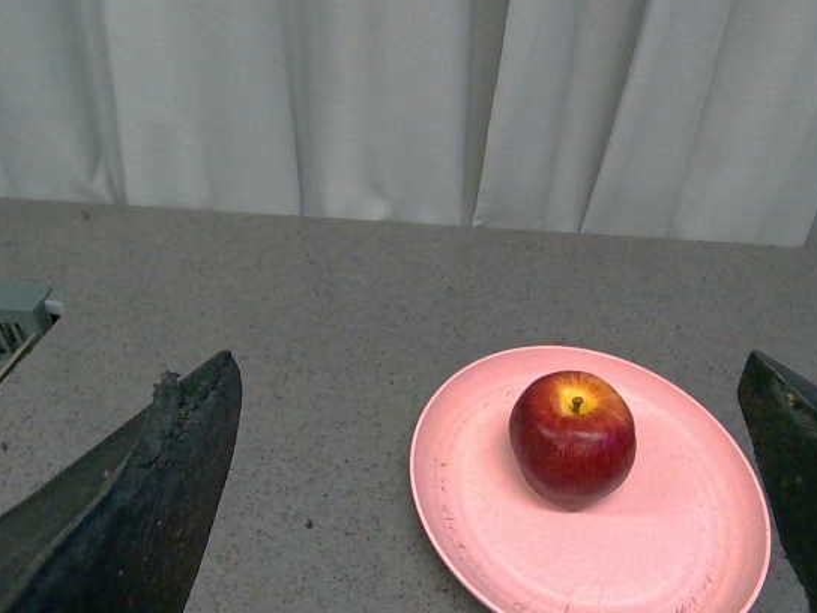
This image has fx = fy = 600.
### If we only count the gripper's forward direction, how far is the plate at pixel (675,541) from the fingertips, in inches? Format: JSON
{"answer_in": 6.1}

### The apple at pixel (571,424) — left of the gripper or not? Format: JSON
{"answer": false}

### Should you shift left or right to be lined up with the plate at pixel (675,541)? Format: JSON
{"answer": "right"}

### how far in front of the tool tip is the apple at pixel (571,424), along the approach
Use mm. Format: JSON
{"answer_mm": 182}

